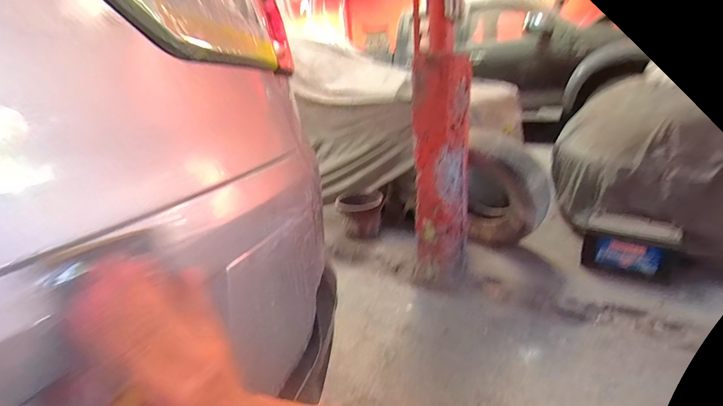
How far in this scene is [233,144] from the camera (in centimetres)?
50.6

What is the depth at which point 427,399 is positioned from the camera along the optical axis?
100.2cm

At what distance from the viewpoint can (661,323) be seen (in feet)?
3.547

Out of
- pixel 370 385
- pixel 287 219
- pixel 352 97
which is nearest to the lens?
pixel 287 219

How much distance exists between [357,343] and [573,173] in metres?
1.300

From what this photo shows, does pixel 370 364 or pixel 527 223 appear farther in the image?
pixel 527 223

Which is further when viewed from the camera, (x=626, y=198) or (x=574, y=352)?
(x=626, y=198)

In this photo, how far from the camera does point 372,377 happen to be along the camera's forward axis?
106.8 cm

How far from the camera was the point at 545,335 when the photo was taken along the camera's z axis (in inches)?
46.79

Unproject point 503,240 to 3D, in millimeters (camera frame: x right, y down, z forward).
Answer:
(665, 178, 1537)

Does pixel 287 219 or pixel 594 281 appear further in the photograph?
pixel 594 281

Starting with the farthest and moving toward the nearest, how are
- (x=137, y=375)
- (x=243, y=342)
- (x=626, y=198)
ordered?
(x=626, y=198) → (x=243, y=342) → (x=137, y=375)

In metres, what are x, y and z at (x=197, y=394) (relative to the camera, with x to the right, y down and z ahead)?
(-0.110, 0.129, 0.220)

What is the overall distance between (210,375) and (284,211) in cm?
21.5

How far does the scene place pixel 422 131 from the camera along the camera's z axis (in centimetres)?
119.3

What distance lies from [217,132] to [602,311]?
1.344 meters

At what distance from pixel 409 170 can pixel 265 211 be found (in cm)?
154.5

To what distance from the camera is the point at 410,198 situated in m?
1.884

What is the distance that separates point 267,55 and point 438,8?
2.870 ft

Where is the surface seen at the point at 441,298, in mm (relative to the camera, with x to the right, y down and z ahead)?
(345, 415, 1419)

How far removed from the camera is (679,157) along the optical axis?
1.135 m

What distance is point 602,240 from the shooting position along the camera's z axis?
128.8cm

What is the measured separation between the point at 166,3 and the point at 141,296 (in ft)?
0.779
